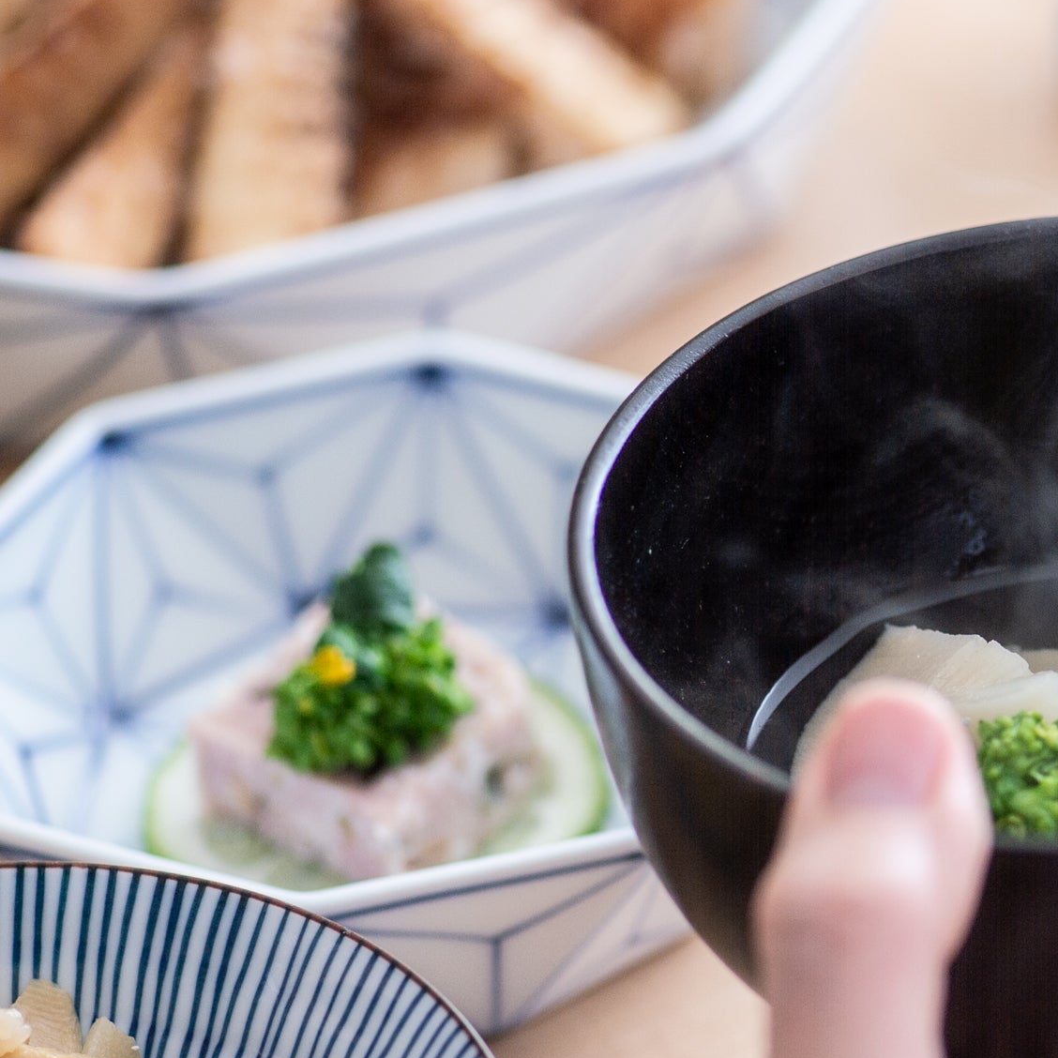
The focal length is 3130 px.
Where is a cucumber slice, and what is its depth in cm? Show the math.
Position in the image: (281, 869)
Edge pixels: (143, 843), (604, 776)
Apparent size = √((604 − 143)² + (843 − 776)²) = 466 px
Actual size ≈ 6.5 cm
Depth = focal length × actual size ÷ apparent size = 3130 × 6.5 ÷ 466 = 43.7 cm
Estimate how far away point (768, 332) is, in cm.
35.0
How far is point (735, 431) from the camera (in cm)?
35.3
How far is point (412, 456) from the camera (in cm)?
48.5
